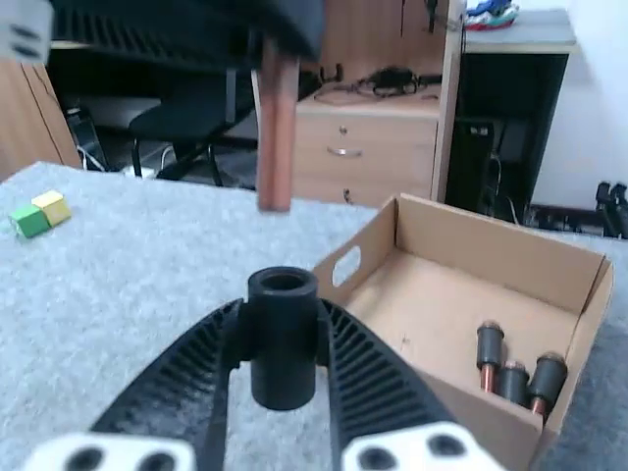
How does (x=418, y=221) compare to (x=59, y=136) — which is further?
(x=59, y=136)

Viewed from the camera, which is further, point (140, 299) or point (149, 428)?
point (140, 299)

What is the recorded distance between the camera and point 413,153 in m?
1.136

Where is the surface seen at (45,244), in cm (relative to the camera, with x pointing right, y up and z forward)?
(-31.3, -1.8, 53.6)

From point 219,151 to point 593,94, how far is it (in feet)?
4.996

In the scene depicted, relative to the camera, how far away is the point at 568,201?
55.84 inches

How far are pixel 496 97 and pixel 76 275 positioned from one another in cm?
117.9

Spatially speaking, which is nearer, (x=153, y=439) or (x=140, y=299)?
(x=153, y=439)

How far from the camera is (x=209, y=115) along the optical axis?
1.744 metres

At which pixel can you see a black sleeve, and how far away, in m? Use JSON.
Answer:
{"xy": [284, 319], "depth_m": 0.122}

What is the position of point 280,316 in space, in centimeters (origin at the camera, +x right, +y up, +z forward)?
(-0.7, -2.4, 12.2)

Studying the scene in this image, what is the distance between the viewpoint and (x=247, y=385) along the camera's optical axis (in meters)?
0.344

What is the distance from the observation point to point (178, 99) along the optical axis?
76.88 inches

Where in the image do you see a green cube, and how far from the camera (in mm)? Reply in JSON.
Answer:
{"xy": [37, 213], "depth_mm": 573}

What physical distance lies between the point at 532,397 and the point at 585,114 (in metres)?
1.249

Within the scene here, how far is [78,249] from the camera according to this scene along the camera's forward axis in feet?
1.698

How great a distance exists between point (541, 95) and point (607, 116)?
0.675 ft

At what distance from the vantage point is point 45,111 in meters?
1.655

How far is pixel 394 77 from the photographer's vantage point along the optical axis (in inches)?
48.74
